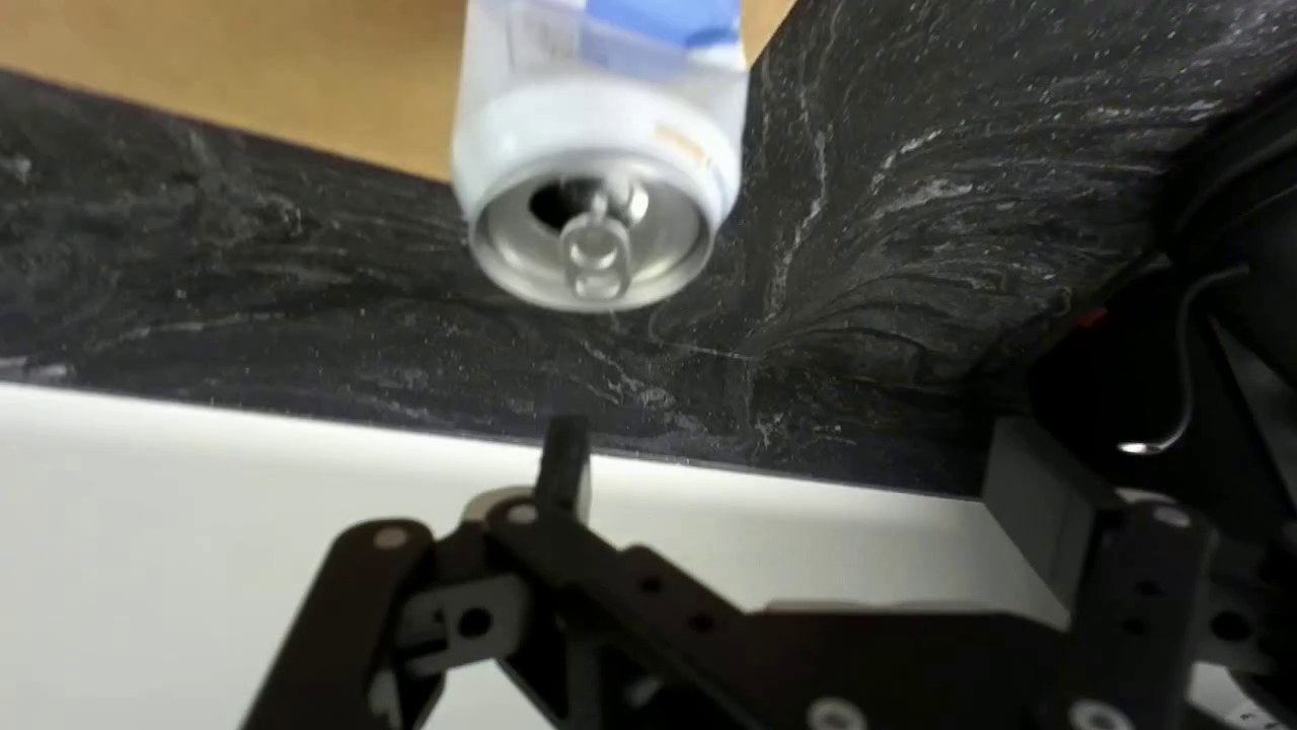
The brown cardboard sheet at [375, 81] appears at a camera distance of 266 mm.
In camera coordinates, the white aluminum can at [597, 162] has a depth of 145 mm.
